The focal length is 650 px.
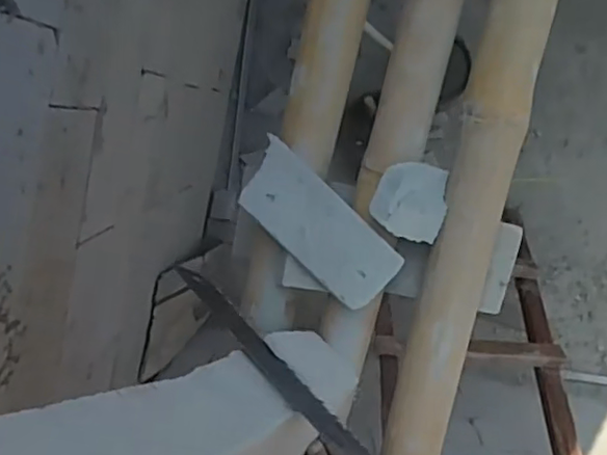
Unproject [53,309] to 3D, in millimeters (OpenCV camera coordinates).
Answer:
(-394, 129, 1041)

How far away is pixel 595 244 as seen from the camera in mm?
2640

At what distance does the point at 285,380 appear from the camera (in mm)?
529

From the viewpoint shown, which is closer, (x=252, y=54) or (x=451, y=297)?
(x=451, y=297)

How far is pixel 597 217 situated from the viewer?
2.64 metres

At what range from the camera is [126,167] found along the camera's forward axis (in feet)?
4.34

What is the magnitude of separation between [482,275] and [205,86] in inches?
58.85

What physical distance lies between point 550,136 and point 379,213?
2199mm

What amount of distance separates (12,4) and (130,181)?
68.2cm

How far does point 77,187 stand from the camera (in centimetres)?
104.0

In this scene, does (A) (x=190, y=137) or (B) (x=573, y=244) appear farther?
(B) (x=573, y=244)

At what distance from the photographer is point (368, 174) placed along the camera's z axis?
2.236 feet

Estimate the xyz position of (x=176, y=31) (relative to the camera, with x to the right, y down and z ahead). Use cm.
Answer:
(-28.6, -44.0, 147.4)

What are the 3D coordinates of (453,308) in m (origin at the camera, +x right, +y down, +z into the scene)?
(0.157, 0.084, 0.677)

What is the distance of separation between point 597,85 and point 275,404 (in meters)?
2.45

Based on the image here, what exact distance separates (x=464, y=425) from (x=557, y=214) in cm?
103.9

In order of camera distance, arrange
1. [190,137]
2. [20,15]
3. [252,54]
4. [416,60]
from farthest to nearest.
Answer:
[252,54]
[190,137]
[20,15]
[416,60]

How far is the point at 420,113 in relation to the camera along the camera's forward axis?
66.8 centimetres

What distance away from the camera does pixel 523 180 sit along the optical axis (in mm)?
2657

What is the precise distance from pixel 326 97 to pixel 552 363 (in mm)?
1337

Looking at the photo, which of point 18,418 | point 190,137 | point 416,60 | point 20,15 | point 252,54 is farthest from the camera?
point 252,54

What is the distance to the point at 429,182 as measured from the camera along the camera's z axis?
2.178 ft
